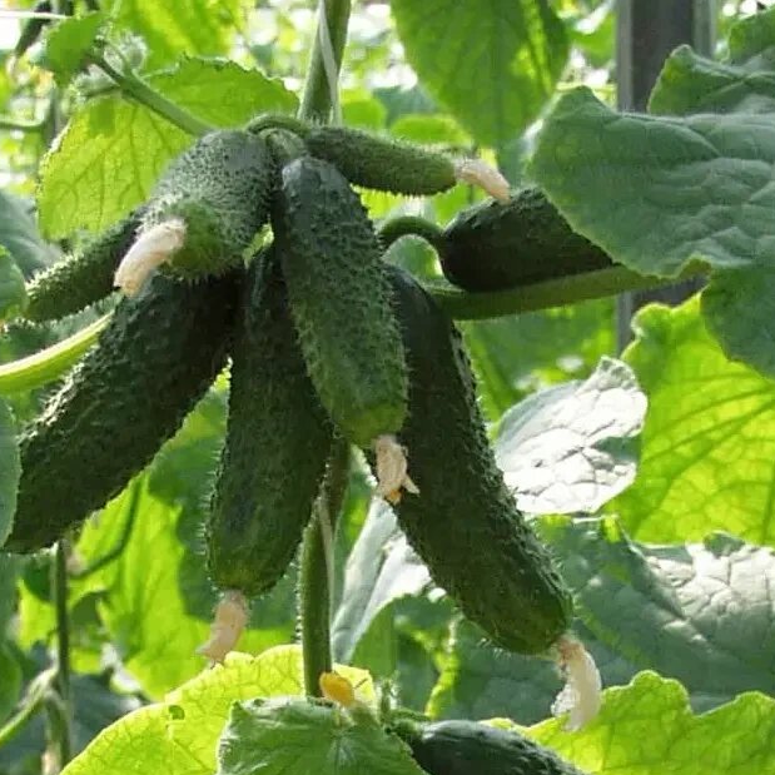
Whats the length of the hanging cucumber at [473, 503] Judging from the image, the hanging cucumber at [473, 503] is about 11 cm long.
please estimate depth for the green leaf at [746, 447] The green leaf at [746, 447] has a depth from the camera of 102 cm.
